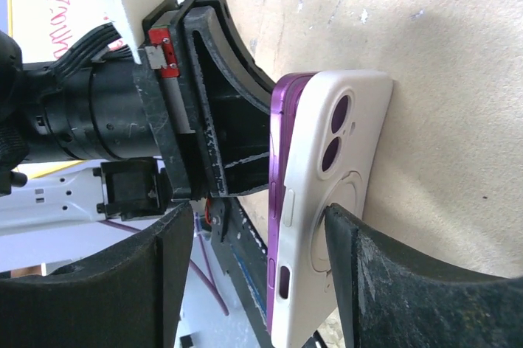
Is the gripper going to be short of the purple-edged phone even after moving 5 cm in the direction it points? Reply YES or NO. NO
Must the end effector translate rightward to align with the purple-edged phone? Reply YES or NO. YES
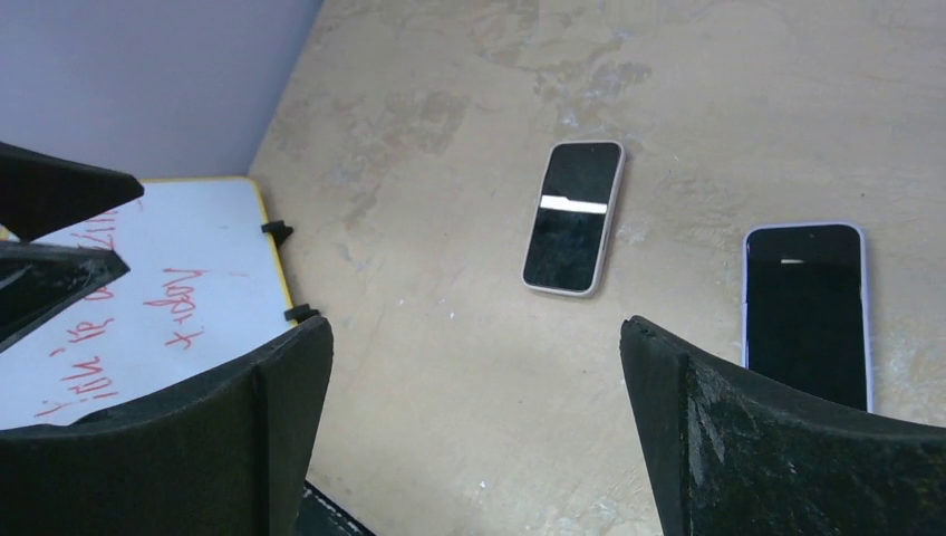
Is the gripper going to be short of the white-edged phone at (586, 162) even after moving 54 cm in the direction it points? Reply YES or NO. NO
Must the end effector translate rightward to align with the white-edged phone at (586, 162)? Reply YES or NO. YES
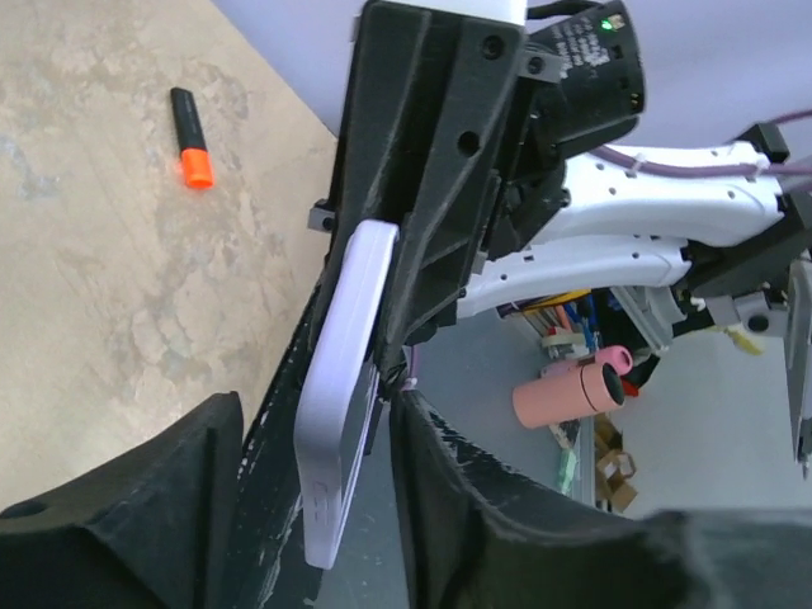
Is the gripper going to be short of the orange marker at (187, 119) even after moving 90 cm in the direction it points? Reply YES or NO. NO
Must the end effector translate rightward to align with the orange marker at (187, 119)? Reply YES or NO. NO
